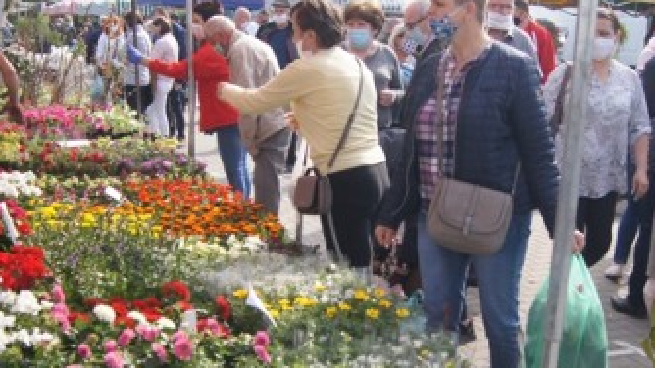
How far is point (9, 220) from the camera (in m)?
4.641
